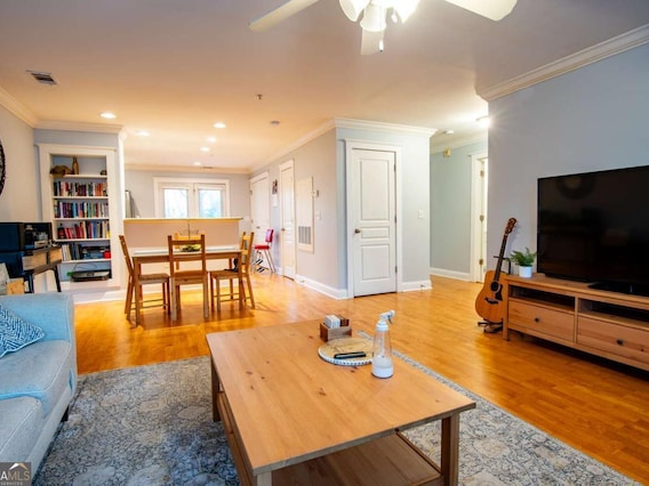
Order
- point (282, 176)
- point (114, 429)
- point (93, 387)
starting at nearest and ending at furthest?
point (114, 429)
point (93, 387)
point (282, 176)

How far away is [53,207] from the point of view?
15.3 ft

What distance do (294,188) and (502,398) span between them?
15.6 feet

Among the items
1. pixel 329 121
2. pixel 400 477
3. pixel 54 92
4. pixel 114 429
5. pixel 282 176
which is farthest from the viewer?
pixel 282 176

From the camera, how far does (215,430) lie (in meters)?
1.83

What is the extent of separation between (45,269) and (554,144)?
4.92 m

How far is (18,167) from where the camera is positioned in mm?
4054

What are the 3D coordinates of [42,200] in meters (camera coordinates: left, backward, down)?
(3.61, -4.59, -0.55)

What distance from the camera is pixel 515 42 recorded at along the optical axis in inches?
105

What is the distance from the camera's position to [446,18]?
234 cm

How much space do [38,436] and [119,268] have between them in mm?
4121

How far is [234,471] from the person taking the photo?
152cm

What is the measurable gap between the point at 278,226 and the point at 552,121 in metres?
5.15

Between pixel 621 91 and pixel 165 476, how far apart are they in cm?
375

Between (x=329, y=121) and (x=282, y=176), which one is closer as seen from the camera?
(x=329, y=121)

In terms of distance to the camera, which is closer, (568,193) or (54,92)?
(568,193)

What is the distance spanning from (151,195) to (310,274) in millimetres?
5135

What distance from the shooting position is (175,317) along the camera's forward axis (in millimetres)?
3990

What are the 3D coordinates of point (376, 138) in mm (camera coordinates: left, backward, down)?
(-718, -4939, -1445)

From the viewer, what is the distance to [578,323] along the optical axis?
259cm

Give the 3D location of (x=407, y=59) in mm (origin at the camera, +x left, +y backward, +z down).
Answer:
(-685, -2955, -1517)

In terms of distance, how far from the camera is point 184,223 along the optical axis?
209 inches
